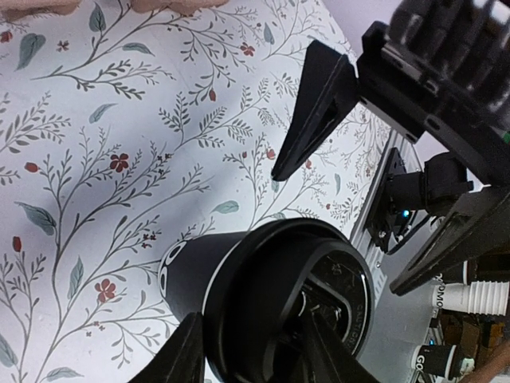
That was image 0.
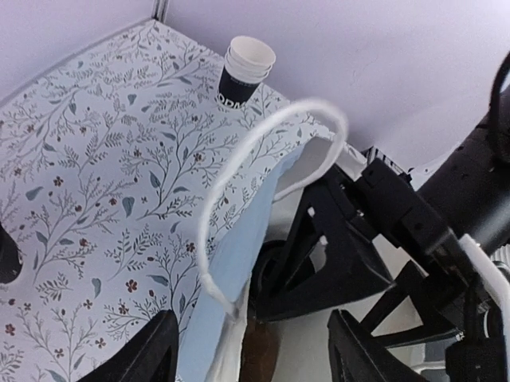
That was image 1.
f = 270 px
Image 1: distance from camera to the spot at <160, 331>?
7.8 cm.
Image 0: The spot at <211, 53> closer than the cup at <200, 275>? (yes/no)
No.
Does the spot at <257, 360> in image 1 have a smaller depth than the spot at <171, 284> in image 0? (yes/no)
No.
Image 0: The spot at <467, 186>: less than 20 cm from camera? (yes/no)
No.
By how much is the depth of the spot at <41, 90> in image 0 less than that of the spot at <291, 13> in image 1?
39.7 cm.
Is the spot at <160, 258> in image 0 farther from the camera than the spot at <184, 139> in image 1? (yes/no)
No.
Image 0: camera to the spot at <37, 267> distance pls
12.8 cm.
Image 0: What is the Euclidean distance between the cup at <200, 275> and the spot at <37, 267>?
11.1 cm.
